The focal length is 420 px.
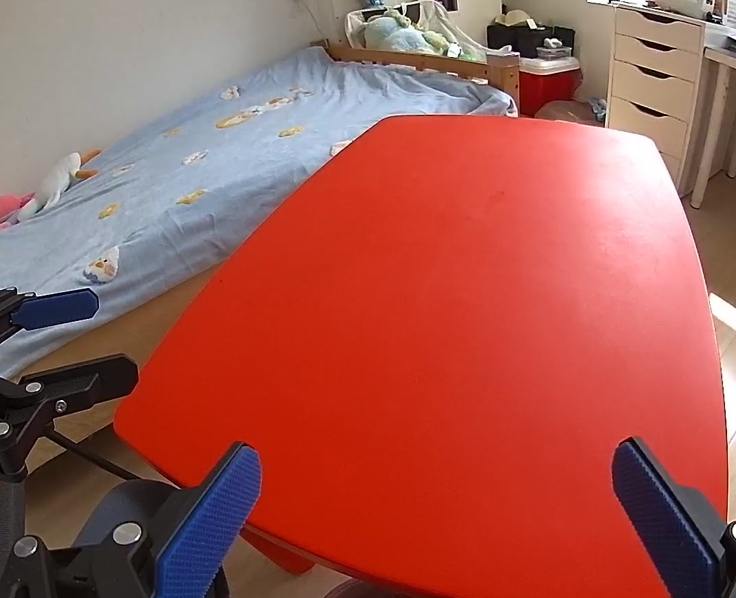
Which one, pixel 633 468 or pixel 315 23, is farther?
pixel 315 23

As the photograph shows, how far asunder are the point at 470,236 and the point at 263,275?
0.228m

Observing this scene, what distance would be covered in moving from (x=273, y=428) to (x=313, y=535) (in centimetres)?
9.4

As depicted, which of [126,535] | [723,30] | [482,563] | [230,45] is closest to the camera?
[126,535]

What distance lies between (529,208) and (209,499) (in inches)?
18.23

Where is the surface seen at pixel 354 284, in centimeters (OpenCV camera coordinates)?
(-1.3, -1.5, 41.8)

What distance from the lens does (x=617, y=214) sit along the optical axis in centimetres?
42.7

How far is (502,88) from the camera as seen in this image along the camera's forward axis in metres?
0.923

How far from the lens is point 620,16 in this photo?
3.265ft

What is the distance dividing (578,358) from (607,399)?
4.3cm

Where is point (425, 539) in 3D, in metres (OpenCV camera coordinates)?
(0.030, 0.145, 0.226)

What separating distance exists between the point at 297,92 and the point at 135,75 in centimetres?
73.2

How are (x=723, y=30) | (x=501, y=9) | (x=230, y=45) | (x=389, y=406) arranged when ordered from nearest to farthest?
(x=389, y=406)
(x=723, y=30)
(x=230, y=45)
(x=501, y=9)

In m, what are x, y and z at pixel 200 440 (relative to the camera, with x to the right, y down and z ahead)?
(-0.140, 0.111, 0.314)

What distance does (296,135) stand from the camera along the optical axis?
0.999m

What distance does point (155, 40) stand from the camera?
1.337m

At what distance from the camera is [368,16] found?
4.915 feet

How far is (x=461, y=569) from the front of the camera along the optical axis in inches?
8.13

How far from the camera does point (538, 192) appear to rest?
48.7cm

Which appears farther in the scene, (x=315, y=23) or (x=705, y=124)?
(x=315, y=23)

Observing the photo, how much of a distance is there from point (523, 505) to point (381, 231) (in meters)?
0.333

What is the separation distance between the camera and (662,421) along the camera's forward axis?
0.786 feet

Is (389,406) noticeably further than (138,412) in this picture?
No
